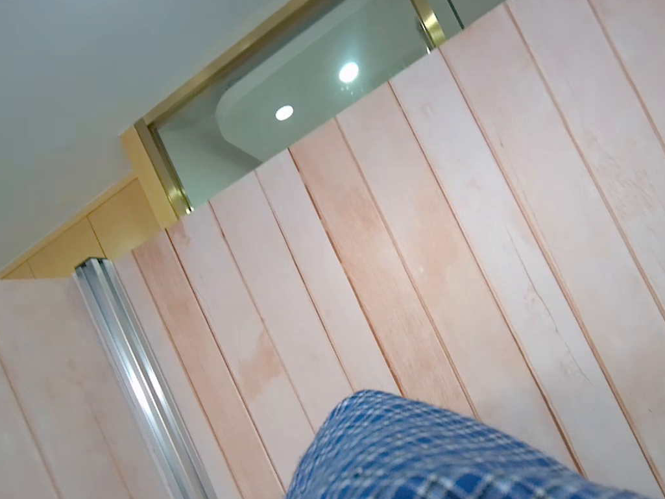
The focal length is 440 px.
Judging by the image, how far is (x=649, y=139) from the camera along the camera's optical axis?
44.9 centimetres

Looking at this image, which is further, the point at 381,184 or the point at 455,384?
the point at 381,184

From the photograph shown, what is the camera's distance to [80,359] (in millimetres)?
525

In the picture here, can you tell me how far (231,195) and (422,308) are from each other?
27.4 cm

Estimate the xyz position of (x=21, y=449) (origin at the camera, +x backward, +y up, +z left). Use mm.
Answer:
(-417, -182, 300)

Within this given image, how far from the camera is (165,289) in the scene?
58.5 centimetres

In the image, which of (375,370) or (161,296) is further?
(161,296)

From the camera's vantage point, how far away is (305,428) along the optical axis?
0.524 metres

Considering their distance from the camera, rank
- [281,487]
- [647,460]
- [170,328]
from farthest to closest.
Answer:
[170,328] → [281,487] → [647,460]

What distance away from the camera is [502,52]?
49.7cm

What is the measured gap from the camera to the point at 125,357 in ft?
1.828

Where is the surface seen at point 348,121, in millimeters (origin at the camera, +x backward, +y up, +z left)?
(-543, 139, -21)

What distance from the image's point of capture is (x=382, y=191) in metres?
0.525

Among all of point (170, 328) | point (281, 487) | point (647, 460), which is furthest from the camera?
point (170, 328)

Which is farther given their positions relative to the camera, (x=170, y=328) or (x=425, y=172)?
(x=170, y=328)

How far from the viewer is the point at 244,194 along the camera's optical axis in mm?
570

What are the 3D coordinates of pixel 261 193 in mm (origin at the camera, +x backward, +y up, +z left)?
(-564, 61, 87)

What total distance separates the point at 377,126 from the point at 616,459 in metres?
0.435

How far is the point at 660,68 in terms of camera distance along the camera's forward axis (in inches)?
17.70

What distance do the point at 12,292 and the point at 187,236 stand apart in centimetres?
19.5

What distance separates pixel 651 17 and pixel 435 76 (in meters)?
0.215

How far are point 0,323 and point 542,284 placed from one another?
578 millimetres
